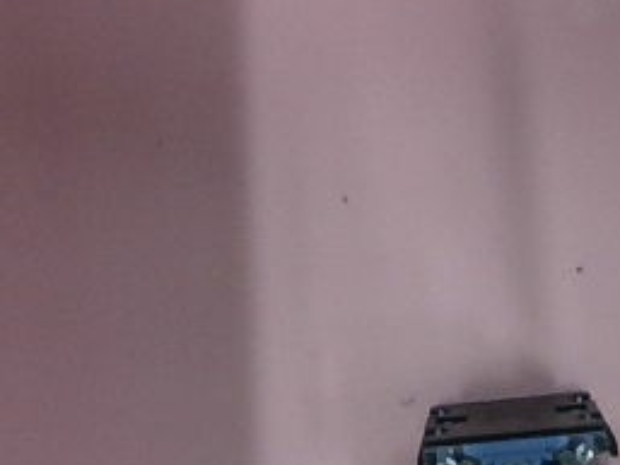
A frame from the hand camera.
- is the spot at pixel column 577, row 83 closer than 30 centimetres to the camera
= yes
- How far from the spot at pixel column 577, row 83 is the spot at pixel column 404, row 73, in centimeters? Number only.
= 3
- What's the length of the vector from the spot at pixel column 218, row 271 to the spot at pixel column 334, row 46, in centimeters? Number only.
= 5
- Along the viewing direction, how far away is the spot at pixel column 271, row 290, in centimeters? Number only.
= 22
